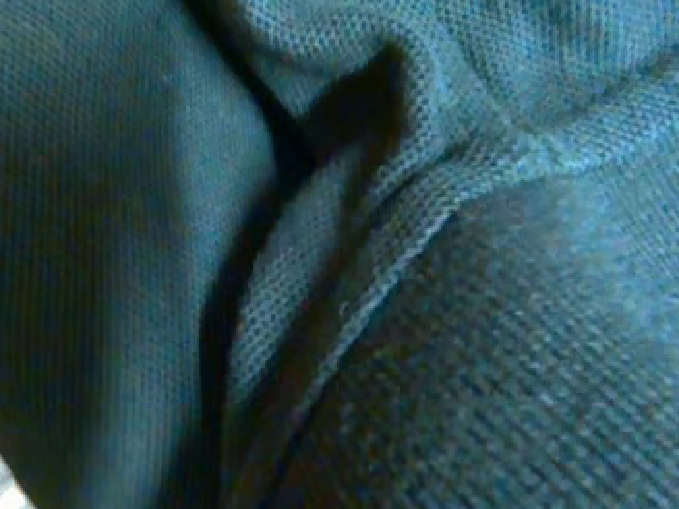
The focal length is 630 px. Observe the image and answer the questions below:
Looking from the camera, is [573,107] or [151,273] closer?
[151,273]

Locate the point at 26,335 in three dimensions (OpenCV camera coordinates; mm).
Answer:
(-38, 10, 71)

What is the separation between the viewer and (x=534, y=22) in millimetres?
103

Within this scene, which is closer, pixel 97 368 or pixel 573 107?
pixel 97 368

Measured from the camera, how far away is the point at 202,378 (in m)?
0.07

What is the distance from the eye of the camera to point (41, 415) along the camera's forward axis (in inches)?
2.86

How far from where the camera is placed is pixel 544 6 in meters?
0.10

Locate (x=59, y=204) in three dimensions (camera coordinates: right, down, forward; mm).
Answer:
(-33, -6, 71)

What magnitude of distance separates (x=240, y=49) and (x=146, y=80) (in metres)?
0.01

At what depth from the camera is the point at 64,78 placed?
7.2 centimetres

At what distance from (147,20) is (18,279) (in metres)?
0.04

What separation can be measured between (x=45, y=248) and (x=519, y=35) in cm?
7.8

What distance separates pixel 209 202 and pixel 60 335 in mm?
25

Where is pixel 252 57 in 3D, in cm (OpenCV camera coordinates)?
(-1.2, -2.7, 8.6)

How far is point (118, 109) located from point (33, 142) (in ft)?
0.04

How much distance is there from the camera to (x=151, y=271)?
0.07m

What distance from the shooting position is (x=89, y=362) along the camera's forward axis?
0.233 feet

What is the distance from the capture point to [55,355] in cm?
7.1

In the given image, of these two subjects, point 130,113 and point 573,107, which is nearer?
point 130,113

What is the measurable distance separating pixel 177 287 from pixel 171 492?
2.5 cm

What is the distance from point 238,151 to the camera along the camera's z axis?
8.4cm
